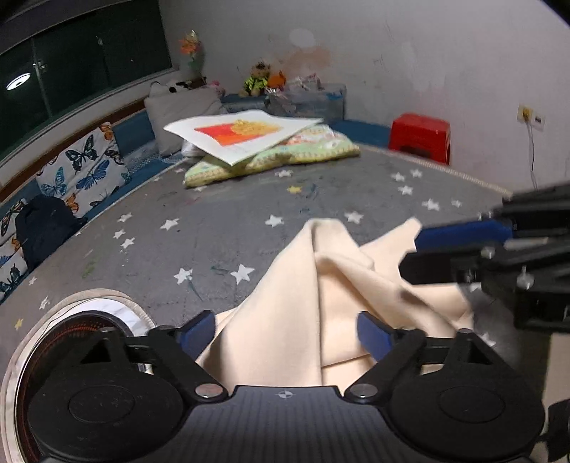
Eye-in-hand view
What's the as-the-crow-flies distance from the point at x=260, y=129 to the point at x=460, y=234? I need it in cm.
50.6 cm

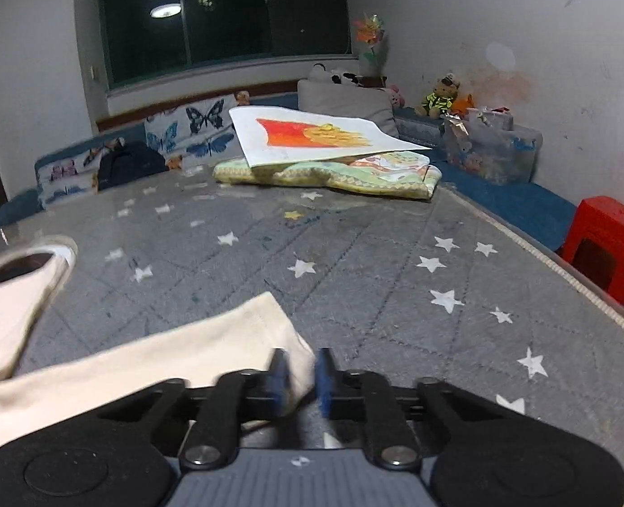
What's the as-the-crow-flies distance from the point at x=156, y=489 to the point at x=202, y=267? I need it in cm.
24.5 cm

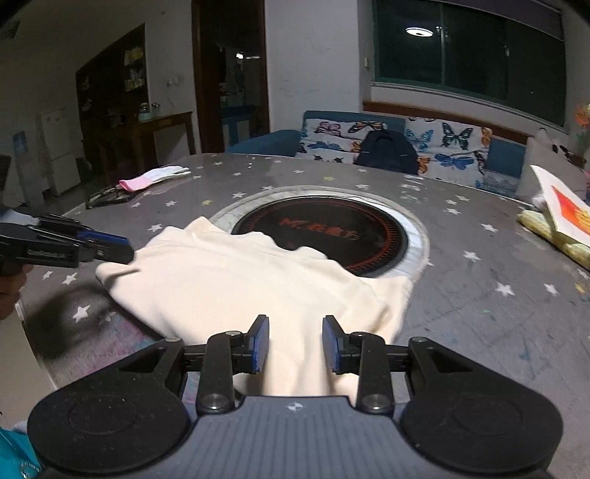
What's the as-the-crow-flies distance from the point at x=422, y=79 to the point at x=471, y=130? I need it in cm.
108.7 cm

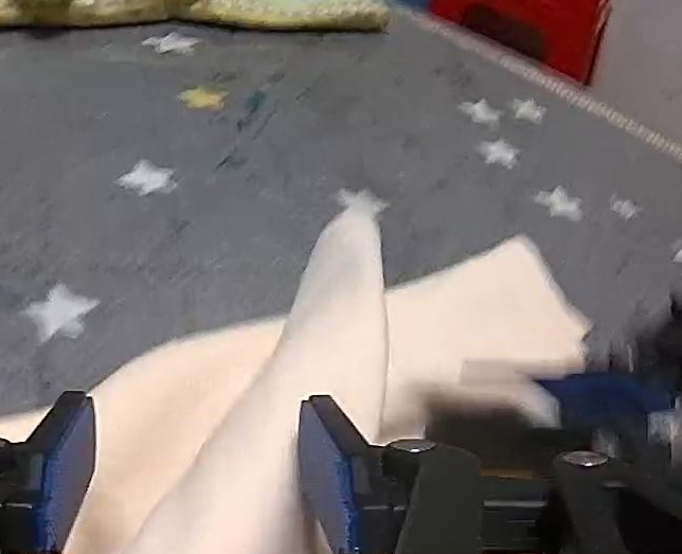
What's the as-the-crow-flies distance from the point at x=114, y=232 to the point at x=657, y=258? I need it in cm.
26.3 cm

